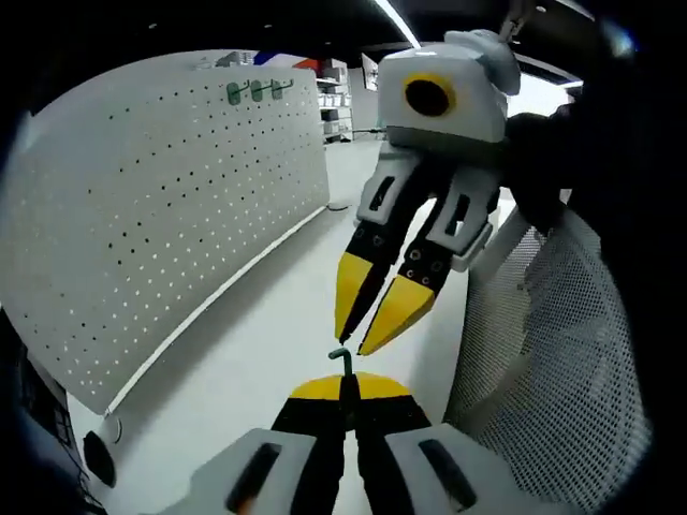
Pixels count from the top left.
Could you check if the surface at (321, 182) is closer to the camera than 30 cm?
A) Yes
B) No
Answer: B) No
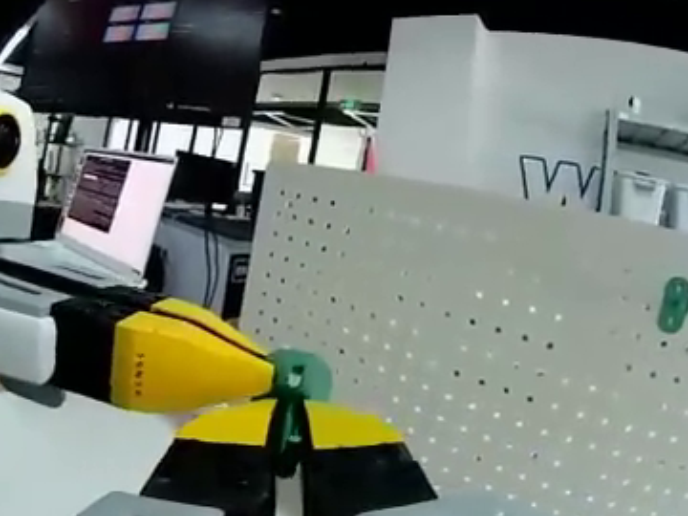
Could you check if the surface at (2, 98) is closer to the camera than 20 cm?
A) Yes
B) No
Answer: A) Yes
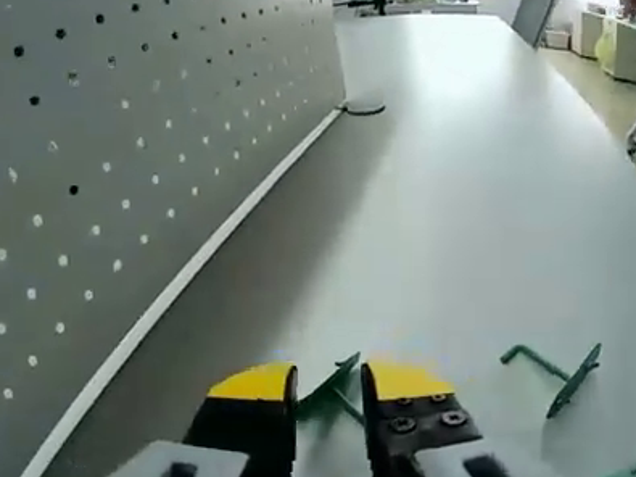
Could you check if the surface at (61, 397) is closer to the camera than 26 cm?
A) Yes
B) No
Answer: A) Yes
